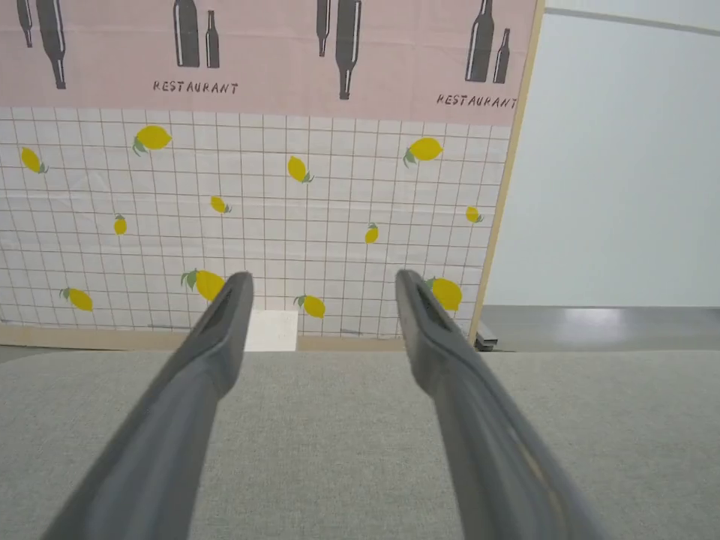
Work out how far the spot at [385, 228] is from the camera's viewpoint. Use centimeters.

87.1cm

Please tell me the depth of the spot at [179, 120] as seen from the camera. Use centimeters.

70.8cm

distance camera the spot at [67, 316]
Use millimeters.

845mm

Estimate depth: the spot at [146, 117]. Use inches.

27.3in

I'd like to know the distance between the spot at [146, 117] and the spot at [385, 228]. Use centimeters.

57.3cm

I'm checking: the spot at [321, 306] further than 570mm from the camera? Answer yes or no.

yes

